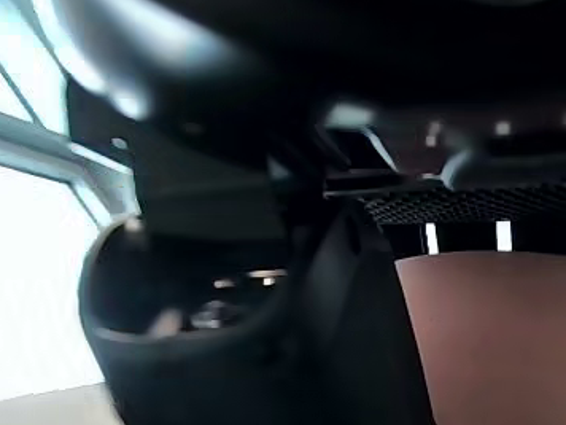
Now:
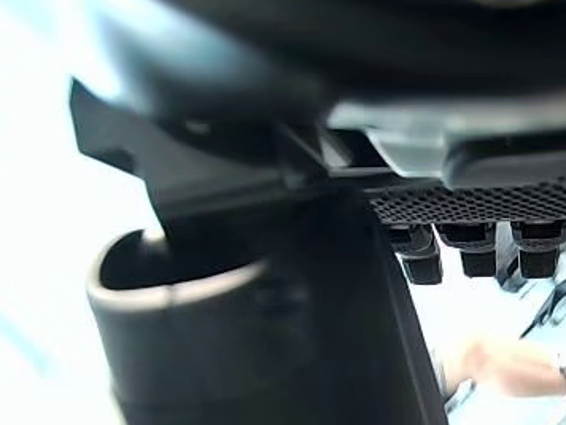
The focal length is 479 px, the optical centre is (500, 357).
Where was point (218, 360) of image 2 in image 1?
on the gripper
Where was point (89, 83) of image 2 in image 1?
on the gripper
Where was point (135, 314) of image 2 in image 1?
moved
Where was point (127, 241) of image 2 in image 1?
on the gripper
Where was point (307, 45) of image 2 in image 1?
on the gripper
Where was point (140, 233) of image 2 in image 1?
on the gripper
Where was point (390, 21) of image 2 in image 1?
on the gripper
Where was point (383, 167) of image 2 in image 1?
on the gripper
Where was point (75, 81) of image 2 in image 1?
on the gripper
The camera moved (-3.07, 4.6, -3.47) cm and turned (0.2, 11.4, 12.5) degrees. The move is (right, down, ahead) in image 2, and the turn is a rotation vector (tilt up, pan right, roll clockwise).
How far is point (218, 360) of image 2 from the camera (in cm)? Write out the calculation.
Match in image 1: it moves with the camera, so can't triangulate
Depth ≈ 4.9 cm
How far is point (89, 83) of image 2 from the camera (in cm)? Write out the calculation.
Match in image 1: it moves with the camera, so can't triangulate
Depth ≈ 4.7 cm
